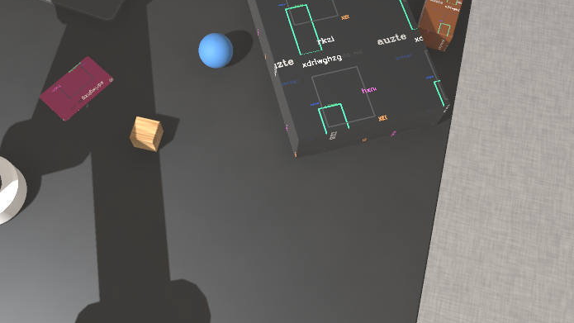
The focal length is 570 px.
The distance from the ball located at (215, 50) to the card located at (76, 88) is twenty centimetres.
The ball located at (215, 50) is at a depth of seventy-three centimetres.
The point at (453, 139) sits one hundred sixty-one centimetres from the camera.
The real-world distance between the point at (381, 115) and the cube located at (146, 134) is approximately twenty-nine centimetres.
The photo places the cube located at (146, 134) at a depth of sixty-nine centimetres.
